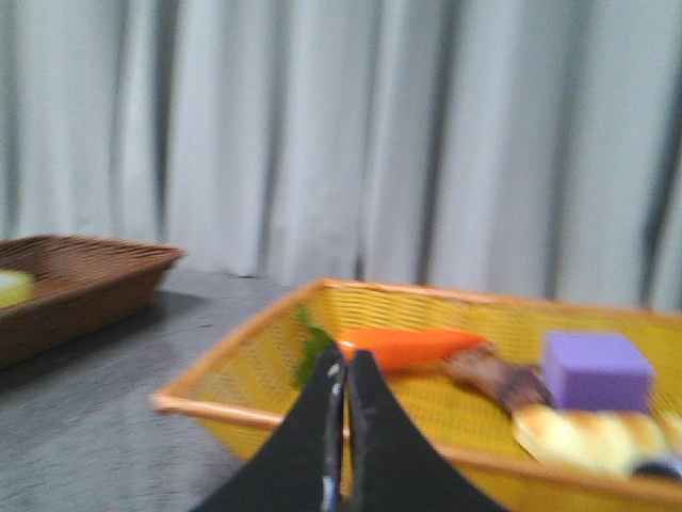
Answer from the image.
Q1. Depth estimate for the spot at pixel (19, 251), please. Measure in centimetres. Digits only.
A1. 67.3

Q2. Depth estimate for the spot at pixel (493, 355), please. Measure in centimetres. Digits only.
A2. 46.2

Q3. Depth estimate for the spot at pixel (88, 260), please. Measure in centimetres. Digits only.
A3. 68.5

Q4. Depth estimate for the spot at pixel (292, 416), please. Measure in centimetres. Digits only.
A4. 8.5

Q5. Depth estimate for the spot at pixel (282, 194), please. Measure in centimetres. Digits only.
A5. 76.2

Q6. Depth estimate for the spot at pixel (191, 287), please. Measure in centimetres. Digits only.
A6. 72.5

